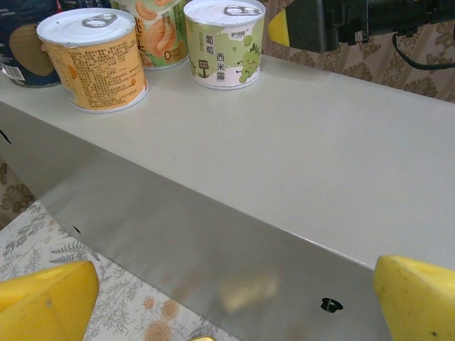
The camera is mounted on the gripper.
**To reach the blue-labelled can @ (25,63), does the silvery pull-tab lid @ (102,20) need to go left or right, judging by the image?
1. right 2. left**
2

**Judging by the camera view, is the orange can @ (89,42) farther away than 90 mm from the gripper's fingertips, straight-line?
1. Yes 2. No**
1

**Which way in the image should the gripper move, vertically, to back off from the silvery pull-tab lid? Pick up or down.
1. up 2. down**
2

